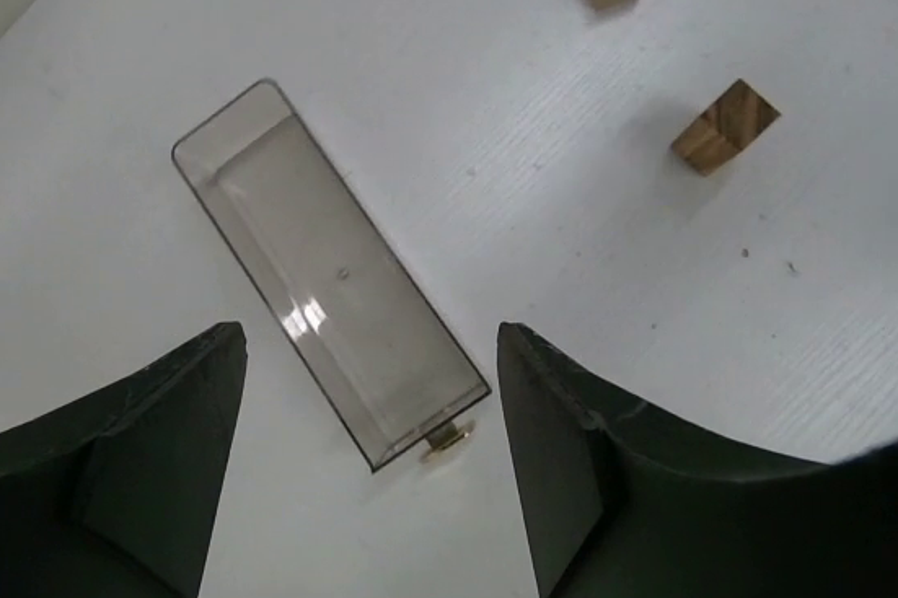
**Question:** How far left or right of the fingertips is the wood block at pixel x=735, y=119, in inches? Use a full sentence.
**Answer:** With respect to the gripper tips, the lateral displacement of the wood block at pixel x=735, y=119 is 7.4 inches to the right.

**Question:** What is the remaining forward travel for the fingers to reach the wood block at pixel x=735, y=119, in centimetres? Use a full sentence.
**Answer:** The gripper's remaining advance to be level with the wood block at pixel x=735, y=119 is 18.9 centimetres.

